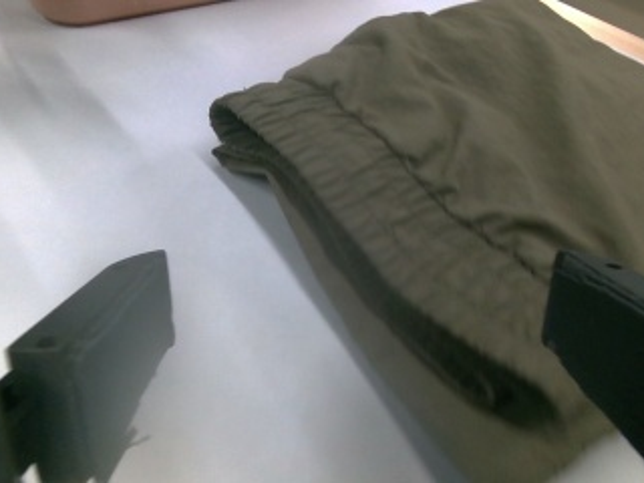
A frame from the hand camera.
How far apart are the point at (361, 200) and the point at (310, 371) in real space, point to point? The distance of the point at (361, 200) from the point at (310, 371) is about 6.7cm.
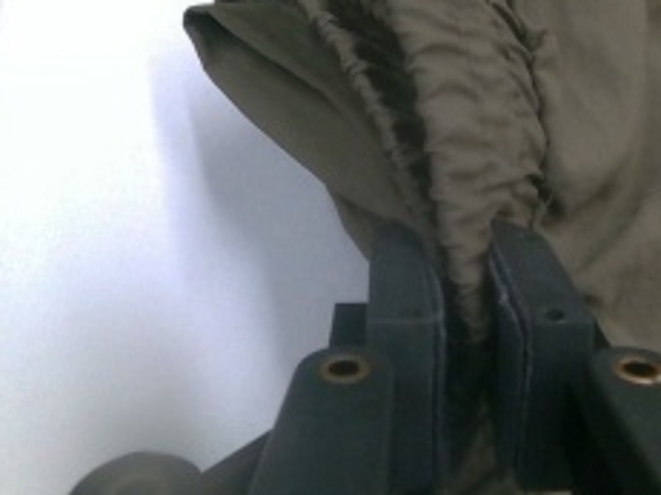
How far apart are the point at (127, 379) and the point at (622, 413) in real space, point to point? The distance of the point at (127, 379) from the point at (622, 413) is about 11.2cm.
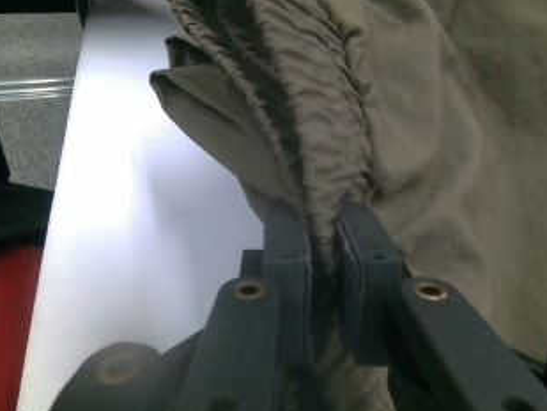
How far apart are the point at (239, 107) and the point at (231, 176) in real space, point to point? The distance of the point at (239, 107) from the point at (231, 176) is about 7.5cm.
